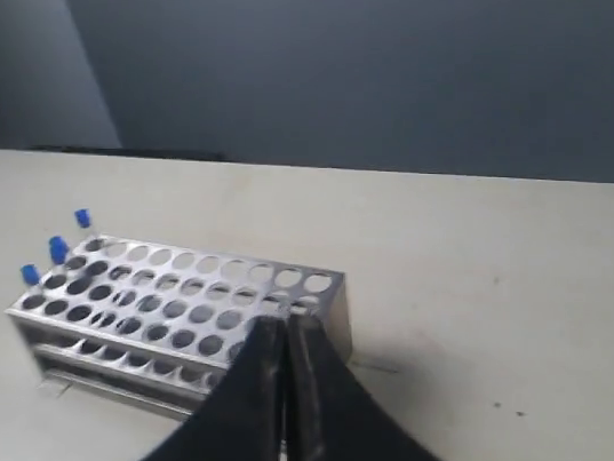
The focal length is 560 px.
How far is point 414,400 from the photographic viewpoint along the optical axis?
446 millimetres

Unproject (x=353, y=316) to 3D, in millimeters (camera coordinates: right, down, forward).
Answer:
(43, 79, 525)

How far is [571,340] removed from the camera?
1.542 feet

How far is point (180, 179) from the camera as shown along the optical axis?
771 millimetres

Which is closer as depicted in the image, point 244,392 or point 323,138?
point 244,392

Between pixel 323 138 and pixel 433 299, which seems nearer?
pixel 433 299

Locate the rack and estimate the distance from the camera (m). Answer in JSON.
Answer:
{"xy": [142, 303], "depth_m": 0.461}

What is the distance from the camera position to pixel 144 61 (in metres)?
1.158

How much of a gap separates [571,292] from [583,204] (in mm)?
135

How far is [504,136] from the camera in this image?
3.208ft

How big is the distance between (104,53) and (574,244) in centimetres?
101.0

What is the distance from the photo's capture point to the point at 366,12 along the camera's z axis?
3.030ft

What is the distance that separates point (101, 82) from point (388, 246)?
913 millimetres

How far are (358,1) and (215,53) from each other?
312 mm

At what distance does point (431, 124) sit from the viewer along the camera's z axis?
1.013 metres

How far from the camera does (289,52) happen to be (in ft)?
3.361

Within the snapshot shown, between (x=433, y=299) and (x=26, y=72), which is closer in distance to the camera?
(x=433, y=299)

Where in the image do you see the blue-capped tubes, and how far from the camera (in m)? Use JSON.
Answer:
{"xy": [60, 251], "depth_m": 0.500}

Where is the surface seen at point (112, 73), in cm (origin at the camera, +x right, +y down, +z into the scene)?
(-42.6, -34.3, 121.3)
